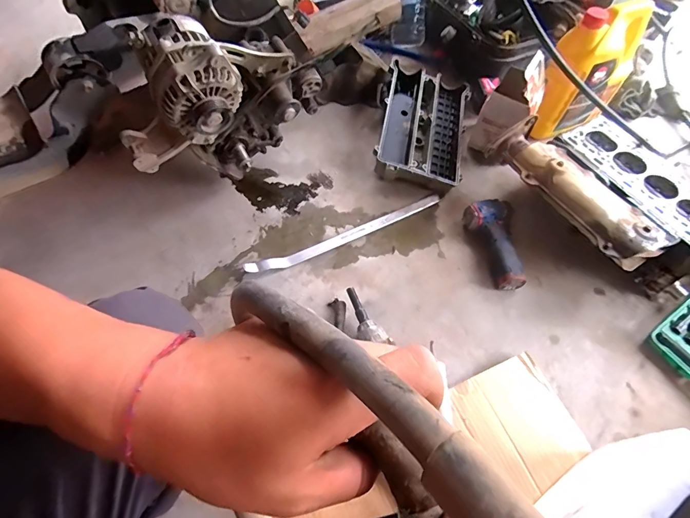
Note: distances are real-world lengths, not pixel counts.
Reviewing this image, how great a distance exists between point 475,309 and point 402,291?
146 mm

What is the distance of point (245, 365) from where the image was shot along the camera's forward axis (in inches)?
6.70

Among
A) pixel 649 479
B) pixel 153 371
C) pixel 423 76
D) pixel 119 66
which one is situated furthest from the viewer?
pixel 423 76

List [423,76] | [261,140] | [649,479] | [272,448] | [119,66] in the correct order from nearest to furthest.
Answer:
[272,448]
[649,479]
[119,66]
[261,140]
[423,76]

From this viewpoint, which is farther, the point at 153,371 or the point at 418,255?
the point at 418,255

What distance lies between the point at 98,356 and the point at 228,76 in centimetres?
50.1

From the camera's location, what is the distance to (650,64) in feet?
3.92

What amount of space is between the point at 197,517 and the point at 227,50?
690 mm

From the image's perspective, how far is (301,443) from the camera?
0.504ft

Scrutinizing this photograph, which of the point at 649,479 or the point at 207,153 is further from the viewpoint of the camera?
the point at 207,153

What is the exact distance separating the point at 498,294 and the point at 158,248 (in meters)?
0.71

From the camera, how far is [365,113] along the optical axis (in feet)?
3.45

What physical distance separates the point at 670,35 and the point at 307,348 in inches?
65.13

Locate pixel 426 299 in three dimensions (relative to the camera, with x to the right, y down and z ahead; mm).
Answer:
(164, 81, 790)

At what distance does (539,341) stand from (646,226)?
11.22 inches

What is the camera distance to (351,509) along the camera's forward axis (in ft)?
1.94

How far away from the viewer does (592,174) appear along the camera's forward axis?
2.597 ft

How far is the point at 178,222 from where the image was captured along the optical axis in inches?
34.22

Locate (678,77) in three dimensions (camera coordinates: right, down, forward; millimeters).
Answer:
(1009, -549, 1184)

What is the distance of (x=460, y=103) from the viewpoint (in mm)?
1041

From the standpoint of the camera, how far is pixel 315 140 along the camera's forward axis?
3.283 feet

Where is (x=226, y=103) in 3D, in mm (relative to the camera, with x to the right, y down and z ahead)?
(-181, -237, 597)
